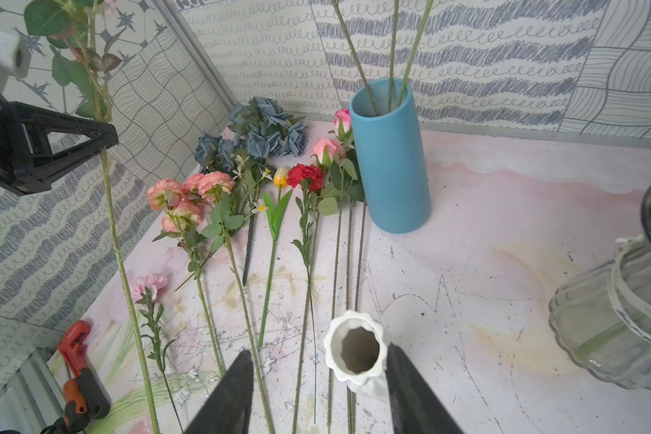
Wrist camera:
How much left-right adjustment before the fingers are lined up with the blue vase at [390, 152] in cm?
=> Right by 8.3 cm
In 3D, how far are the fingertips from the red carnation in cm?
=> 43.0 cm
How far forward must the end effector still travel before its fingertips draw level with the blue vase at [390, 152] in cm?
=> 25.2 cm
Before grasping the white vase at [357, 338], does the gripper need to go left?
=> No
